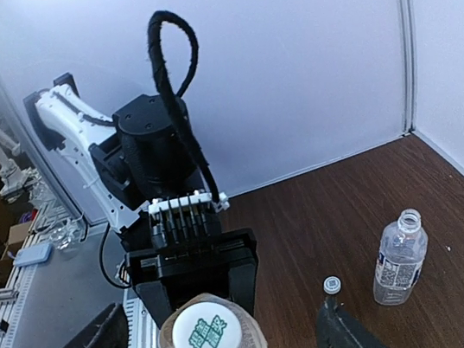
Q: Advising a photographer using on-camera flash on two matching objects: which risks being underexposed, the white cap seen at (206, 329) or the bottle seen at (404, 241)?
A: the bottle
Q: When packing items in order from the camera's right side to its left side, would the gripper be packed before the bottle seen at (404, 241)?
A: no
Q: Which horizontal direction in the image must a gripper holding the white cap seen at (206, 329) go to deliver it to the bottle seen at (404, 241), left or right?
A: right
